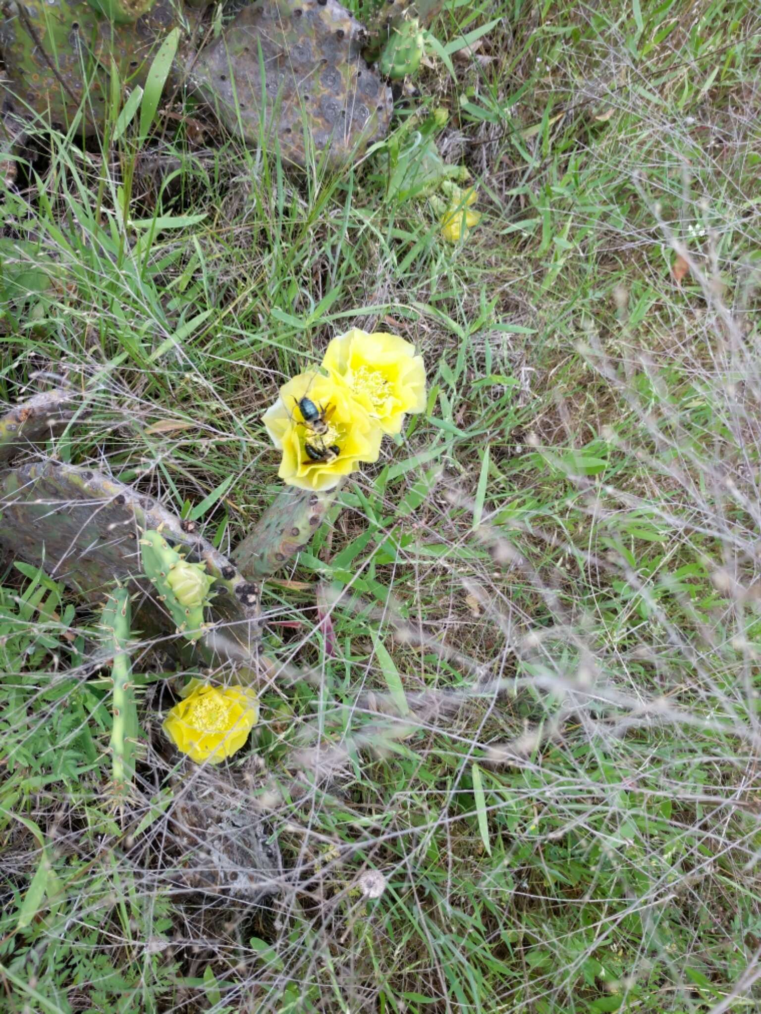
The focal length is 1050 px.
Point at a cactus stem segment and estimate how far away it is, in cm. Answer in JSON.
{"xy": [122, 689], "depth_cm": 62.4}
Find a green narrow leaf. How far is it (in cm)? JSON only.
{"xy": [157, 81], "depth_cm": 75.1}
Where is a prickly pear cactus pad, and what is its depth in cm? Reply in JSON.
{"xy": [281, 532], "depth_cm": 65.2}
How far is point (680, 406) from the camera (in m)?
0.901
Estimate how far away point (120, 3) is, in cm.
73.5
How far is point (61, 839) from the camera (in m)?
0.683
